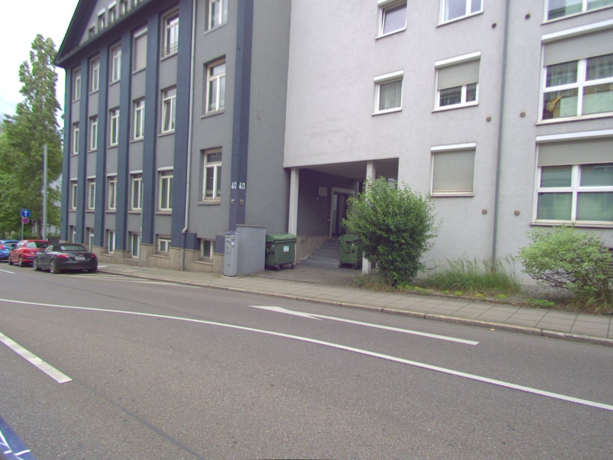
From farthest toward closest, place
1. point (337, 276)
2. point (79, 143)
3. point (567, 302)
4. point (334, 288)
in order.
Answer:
1. point (79, 143)
2. point (337, 276)
3. point (334, 288)
4. point (567, 302)

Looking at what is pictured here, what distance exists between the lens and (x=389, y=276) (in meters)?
11.0

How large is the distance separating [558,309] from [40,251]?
2006 cm

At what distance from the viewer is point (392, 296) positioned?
32.9 ft

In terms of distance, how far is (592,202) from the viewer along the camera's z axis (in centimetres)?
1029

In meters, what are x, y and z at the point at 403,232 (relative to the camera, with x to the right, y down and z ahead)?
(2.62, 0.05, 10.50)

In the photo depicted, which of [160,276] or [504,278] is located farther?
[160,276]

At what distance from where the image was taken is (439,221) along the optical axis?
41.3 ft

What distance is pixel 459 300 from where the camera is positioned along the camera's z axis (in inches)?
367

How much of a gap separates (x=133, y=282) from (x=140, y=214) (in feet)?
23.3

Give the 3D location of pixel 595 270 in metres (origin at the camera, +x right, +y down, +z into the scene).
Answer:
(5.91, 0.80, 8.02)

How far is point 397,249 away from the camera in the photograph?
1062 centimetres

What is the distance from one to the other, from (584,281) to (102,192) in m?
23.6

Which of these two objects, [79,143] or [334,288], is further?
[79,143]

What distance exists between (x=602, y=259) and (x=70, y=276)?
57.6ft

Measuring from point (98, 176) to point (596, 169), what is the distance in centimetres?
2430

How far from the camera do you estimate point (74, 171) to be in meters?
26.1

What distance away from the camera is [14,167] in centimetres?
3457

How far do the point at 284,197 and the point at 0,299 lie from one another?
10.8 metres

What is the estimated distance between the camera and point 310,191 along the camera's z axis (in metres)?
18.6

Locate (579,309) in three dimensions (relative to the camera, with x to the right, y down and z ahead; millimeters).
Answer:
(5546, 1581, 7972)

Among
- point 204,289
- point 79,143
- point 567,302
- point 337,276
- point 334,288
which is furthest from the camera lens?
point 79,143

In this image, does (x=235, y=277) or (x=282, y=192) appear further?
(x=282, y=192)
